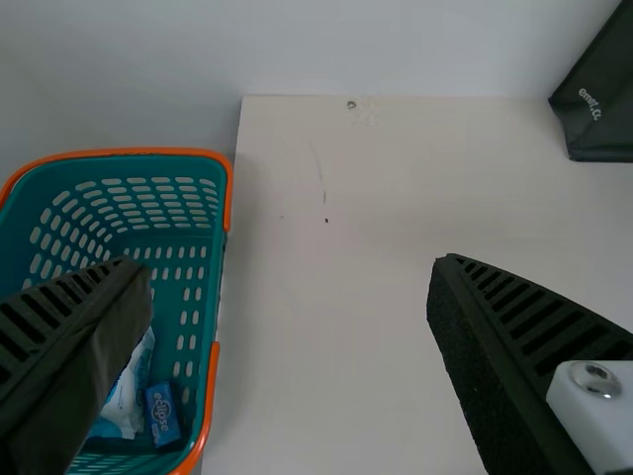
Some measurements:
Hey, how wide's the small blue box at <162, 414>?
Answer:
3.8 cm.
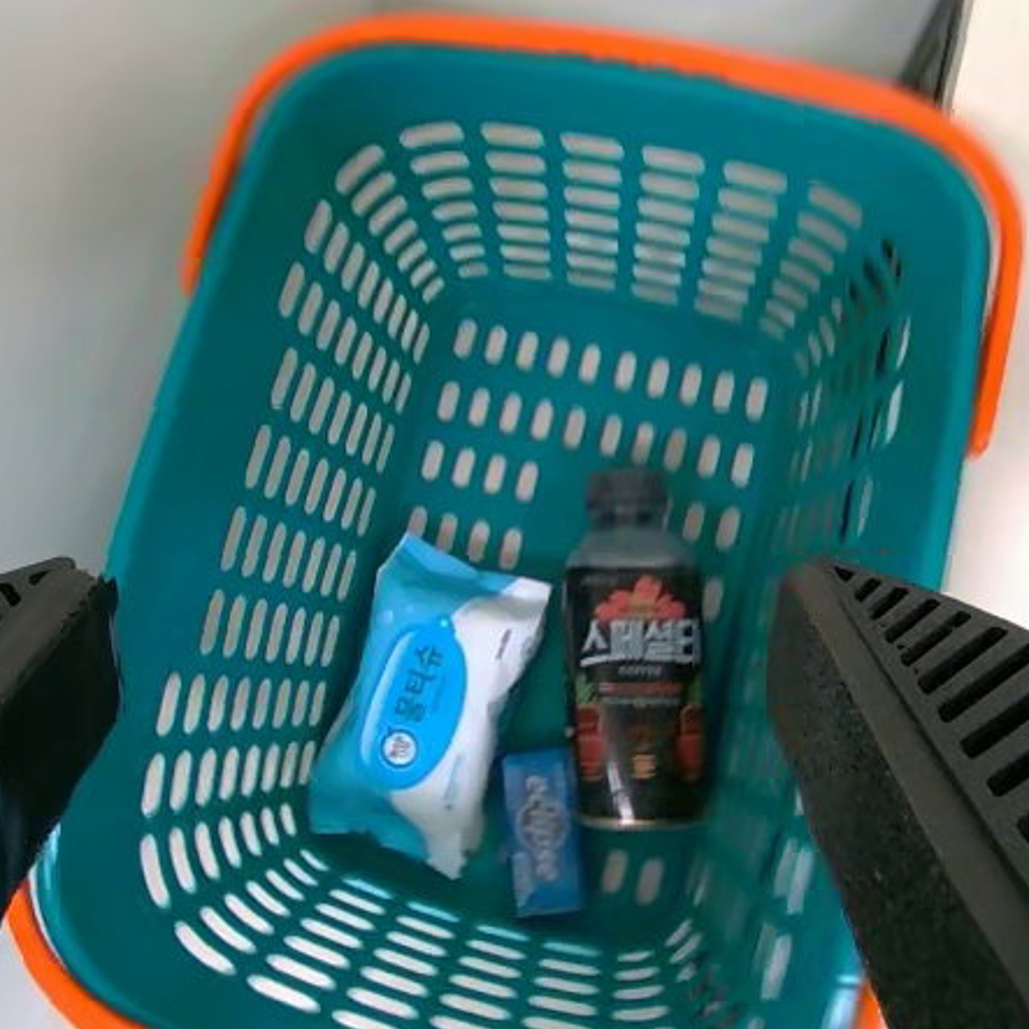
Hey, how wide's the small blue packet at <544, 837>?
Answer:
3.6 cm.
